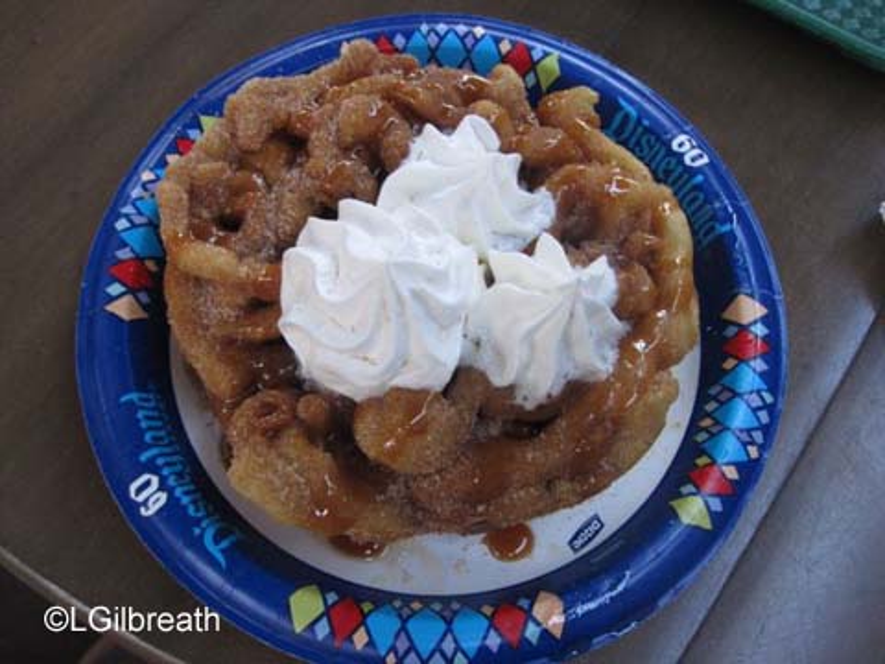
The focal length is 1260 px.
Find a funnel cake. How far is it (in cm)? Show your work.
Position in the image: (413, 428)
Edge pixels: (159, 189), (664, 417)
Size in the image = √((664 - 159)² + (417 - 189)²) = 554 px
Physical size ≈ 17.5 cm
Depth = focal length · physical size / size in the image = 1260 · 17.5 / 554 = 39.8 cm
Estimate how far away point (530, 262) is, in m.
0.39
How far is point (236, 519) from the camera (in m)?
0.41
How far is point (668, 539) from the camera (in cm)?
40.3
